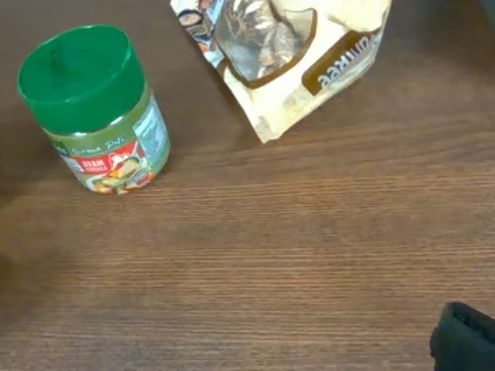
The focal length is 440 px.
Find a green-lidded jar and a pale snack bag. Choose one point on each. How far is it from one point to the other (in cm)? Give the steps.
Green-lidded jar: at (82, 85), depth ≈ 22.8 cm
Pale snack bag: at (288, 38), depth ≈ 29.5 cm
Difference across the image ≈ 12.6 cm
Depth difference = 29.5 - 22.8 = 6.7 cm
Straight-line distance = √(difference across the image² + depth difference²) = √(12.6² + 6.7²) = 14.3 cm
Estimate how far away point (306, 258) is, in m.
0.23
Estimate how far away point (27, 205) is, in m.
0.30
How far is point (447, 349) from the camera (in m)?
0.09
